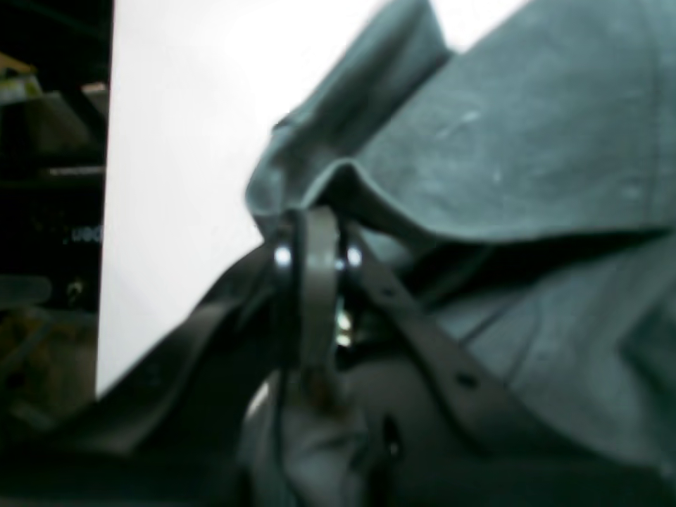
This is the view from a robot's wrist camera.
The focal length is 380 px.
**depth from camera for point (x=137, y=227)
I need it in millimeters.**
It's 230 millimeters away.

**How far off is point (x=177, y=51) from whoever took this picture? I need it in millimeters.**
Approximately 231 millimeters.

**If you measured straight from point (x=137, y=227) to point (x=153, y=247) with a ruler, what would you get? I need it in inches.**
About 0.7 inches.

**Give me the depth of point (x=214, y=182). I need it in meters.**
Depth: 0.216 meters.

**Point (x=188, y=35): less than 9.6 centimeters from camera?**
No.

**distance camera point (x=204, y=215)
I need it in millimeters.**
Around 216 millimeters.

